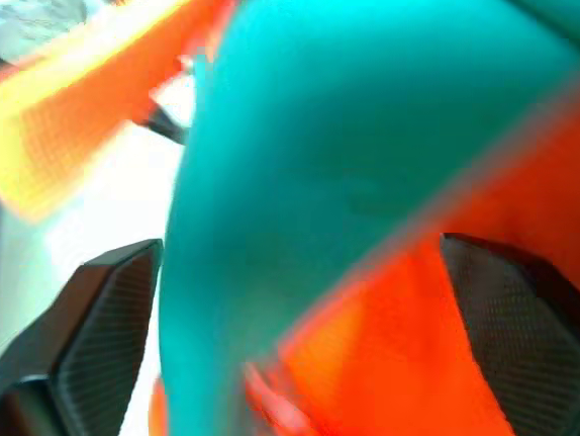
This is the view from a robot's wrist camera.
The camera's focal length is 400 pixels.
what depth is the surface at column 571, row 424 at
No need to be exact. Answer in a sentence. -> The distance between the lens and the surface at column 571, row 424 is 0.06 metres.
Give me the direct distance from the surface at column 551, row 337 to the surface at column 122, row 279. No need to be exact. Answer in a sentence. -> The direct distance between the surface at column 551, row 337 and the surface at column 122, row 279 works out to 0.08 metres.
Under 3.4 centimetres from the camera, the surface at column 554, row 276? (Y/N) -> N.
